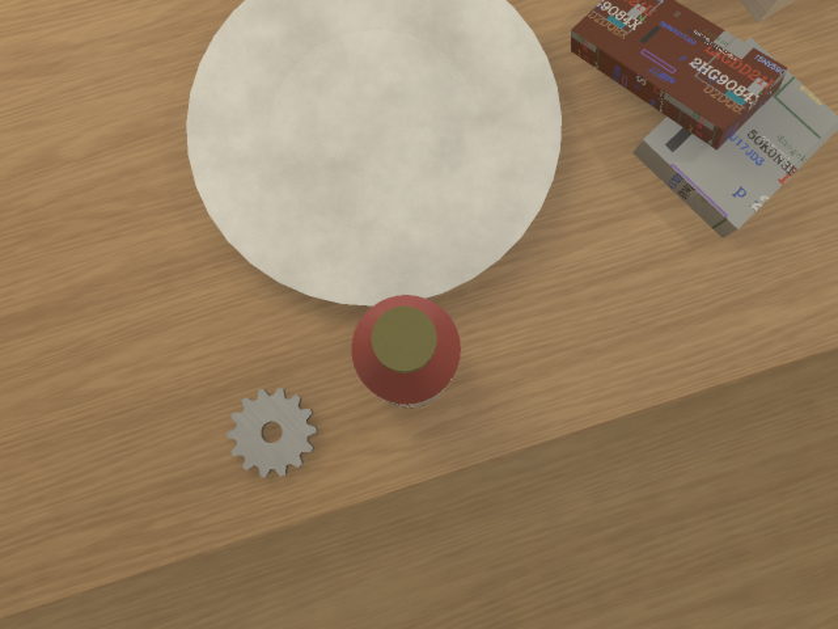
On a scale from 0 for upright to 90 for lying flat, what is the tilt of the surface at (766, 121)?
90 deg

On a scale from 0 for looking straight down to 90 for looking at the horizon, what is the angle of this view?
9 deg

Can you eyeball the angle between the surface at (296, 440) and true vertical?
90 deg

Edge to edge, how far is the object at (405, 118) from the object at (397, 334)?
10 mm

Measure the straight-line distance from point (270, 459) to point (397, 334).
177 mm

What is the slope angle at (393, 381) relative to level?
62 deg

